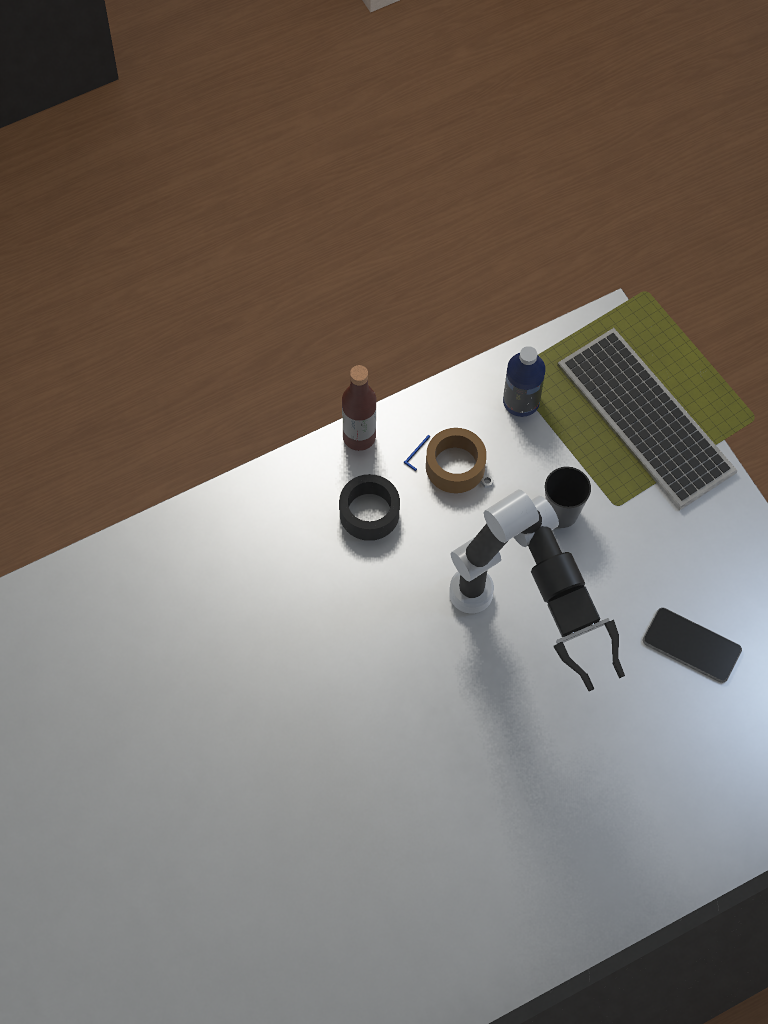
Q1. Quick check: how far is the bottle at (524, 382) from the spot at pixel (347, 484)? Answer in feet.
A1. 1.2

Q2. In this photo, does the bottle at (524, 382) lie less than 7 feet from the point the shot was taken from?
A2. no

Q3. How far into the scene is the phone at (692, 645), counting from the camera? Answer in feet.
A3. 10.9

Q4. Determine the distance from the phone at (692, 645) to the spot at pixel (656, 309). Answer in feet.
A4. 2.2

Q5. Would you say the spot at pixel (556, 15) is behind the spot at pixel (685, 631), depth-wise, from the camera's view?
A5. yes

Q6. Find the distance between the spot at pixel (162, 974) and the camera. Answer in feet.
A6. 10.2

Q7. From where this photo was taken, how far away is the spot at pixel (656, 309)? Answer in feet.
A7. 11.9

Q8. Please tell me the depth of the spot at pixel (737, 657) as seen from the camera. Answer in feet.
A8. 10.9

